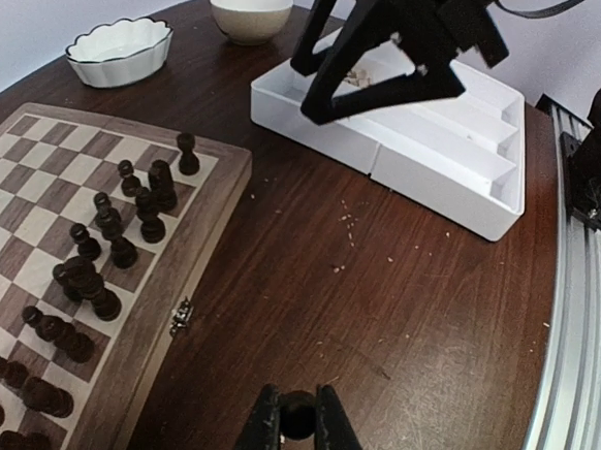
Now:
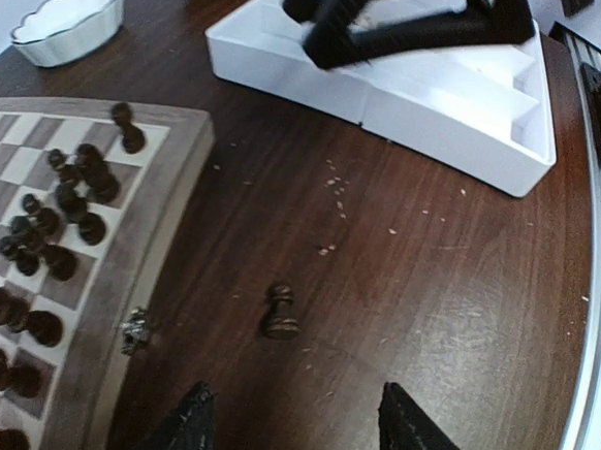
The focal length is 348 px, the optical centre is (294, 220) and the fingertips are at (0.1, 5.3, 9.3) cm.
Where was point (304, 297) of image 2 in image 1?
[319, 302]
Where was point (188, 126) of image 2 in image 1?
[234, 160]
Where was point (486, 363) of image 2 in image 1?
[461, 366]
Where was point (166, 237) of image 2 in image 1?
[212, 246]
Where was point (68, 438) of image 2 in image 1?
[115, 398]
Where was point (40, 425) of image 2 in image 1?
[88, 387]
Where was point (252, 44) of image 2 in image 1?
[286, 98]
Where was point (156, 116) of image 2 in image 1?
[207, 147]
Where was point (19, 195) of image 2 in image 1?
[78, 194]
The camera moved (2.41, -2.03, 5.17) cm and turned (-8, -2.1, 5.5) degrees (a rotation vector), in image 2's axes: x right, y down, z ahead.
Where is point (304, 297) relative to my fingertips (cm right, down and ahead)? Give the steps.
Same point in image 1: (319, 302)
Lens distortion: small
Corrected for the turn = (319, 302) rotated by (8, 2.1, -5.5) degrees = (336, 249)
Disparity in y = 249 − 297 = -48 px
Pixels from centre = 249 − 220 = 29 px
Depth = (focal length × move down − pixels from centre × move ahead) ÷ disparity = (348 × (-2.03) − 29 × 5.17) ÷ (-48) = (-706.44 − 149.93) ÷ (-48) = -856.37 ÷ (-48) = 17.8 cm
Right of the camera = (x − centre x) × depth ÷ focal length = (304 − 294) × 17.8 ÷ 348 = 0.5 cm
Down from the camera = (y − centre y) × depth ÷ focal length = (297 − 220) × 17.8 ÷ 348 = 3.9 cm
From the fingertips = (right, down, depth) − fingertips = (0.5, 3.9, 17.8) − (0.1, 5.3, 9.3) = (0.4, -1.4, 8.5) cm
Between the fingers? no
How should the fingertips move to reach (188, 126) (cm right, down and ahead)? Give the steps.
Same point in image 1: (234, 160)
Lens distortion: too large to triangulate
Depth by eye ≈ 20.9 cm
Right of the camera ≈ -6.7 cm
Down from the camera ≈ -6.0 cm
From the fingertips = (right, down, depth) − fingertips = (-6.7, -6.0, 20.9) − (0.1, 5.3, 9.3) = (-6.8, -11.3, 11.6) cm
Between the fingers? no
